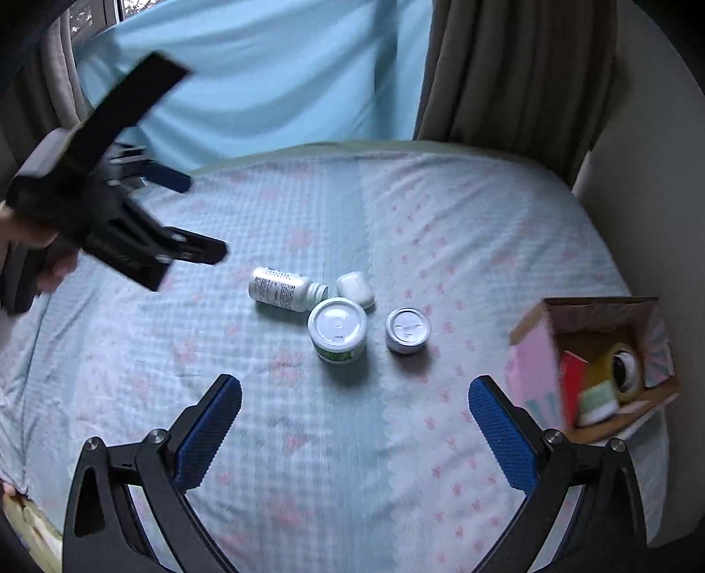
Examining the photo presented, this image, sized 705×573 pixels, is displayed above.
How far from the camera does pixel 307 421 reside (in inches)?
11.76

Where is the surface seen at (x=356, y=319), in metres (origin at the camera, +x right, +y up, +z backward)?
(0.005, -0.020, -0.313)

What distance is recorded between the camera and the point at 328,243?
1.427ft

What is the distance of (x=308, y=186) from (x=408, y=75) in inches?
21.32

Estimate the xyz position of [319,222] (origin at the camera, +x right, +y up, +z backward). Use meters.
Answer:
(-0.058, 0.139, -0.460)

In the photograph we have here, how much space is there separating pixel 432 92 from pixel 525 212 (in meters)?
0.400

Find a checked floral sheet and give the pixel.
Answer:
(334,462)

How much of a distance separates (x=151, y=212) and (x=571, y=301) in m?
0.862

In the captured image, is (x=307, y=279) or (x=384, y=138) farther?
(x=384, y=138)

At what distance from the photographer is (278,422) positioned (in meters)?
0.297

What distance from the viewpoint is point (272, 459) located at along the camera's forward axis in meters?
0.273

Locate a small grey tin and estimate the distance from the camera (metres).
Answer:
(407,331), 0.314 metres

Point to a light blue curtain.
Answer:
(264, 74)

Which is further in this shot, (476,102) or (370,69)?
(370,69)

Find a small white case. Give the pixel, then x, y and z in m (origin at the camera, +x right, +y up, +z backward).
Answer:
(356, 287), at (0.006, 0.020, -0.372)

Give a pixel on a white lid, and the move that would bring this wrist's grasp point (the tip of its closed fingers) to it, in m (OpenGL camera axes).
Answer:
[338, 329], offset (-0.017, 0.005, -0.179)

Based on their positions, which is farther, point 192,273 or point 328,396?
point 192,273

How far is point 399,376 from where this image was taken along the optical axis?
0.324 m

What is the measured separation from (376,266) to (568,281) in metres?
0.356

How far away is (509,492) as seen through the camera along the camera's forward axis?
0.747 feet

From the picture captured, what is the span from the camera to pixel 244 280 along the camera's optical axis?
405 mm

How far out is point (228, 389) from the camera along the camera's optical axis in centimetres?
9.7
